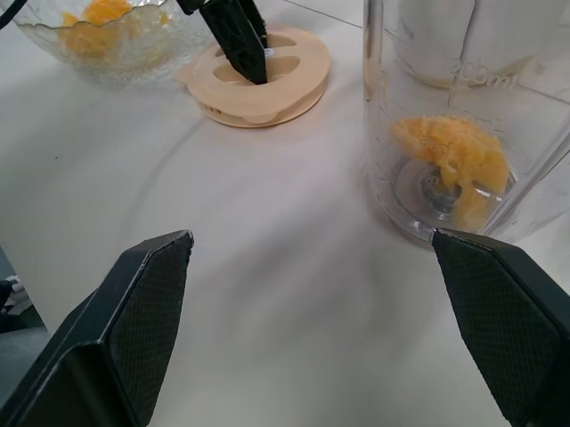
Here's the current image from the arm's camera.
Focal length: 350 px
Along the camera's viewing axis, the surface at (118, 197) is 26 cm out.
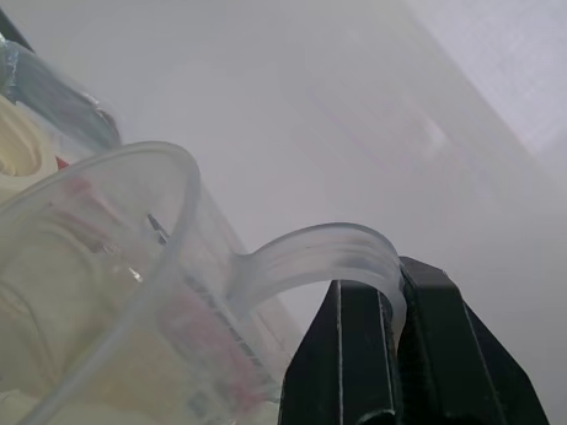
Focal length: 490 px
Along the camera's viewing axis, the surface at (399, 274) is 8 cm out.
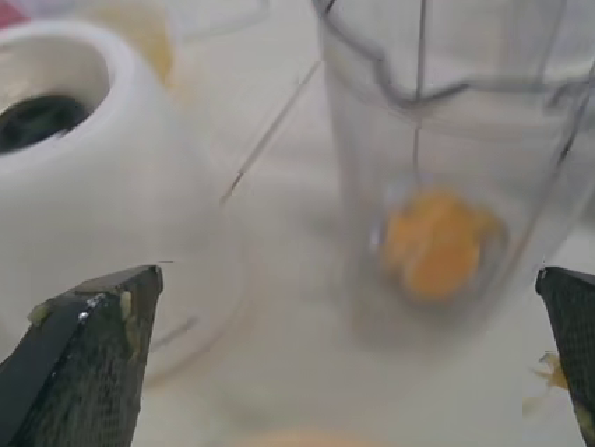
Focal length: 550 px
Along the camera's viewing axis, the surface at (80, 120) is 23 cm out.
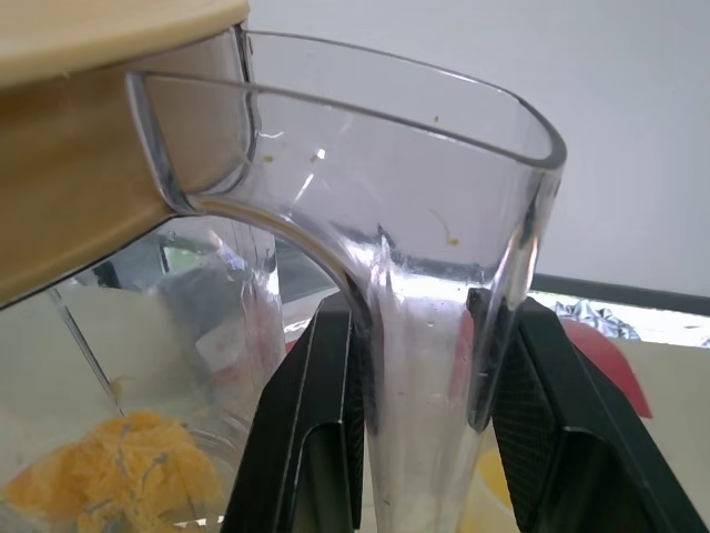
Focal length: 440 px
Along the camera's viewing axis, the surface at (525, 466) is 7 cm out.
